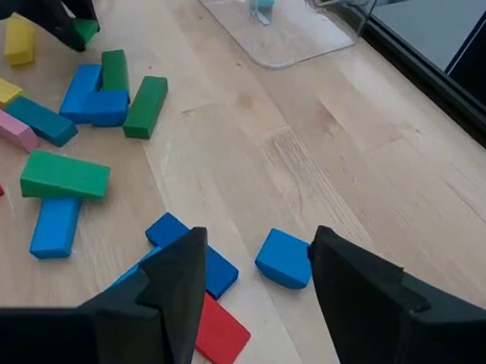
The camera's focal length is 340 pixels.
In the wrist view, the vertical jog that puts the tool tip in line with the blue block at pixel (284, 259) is 0.076 m down.
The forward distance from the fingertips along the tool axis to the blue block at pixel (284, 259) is 0.105 m.
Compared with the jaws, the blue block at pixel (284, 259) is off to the right.
